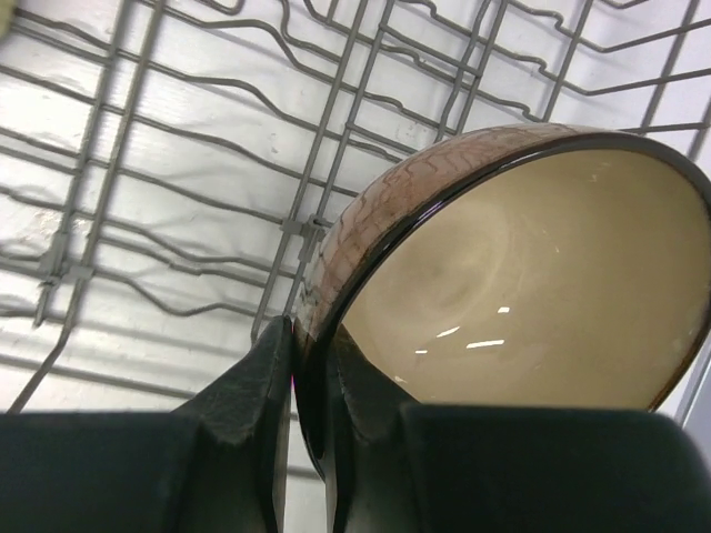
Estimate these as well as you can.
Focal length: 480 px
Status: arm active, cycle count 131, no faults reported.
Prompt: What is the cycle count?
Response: The cycle count is 131.

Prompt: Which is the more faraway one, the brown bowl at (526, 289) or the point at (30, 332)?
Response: point at (30, 332)

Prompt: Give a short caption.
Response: Gripper holding a bowl over a dish rack

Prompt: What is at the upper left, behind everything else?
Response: A grey wire rack

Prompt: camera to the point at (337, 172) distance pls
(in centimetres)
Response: 29.2

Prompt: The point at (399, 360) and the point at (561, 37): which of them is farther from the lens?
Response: point at (561, 37)

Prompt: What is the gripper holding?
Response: A brown bowl, by its rim

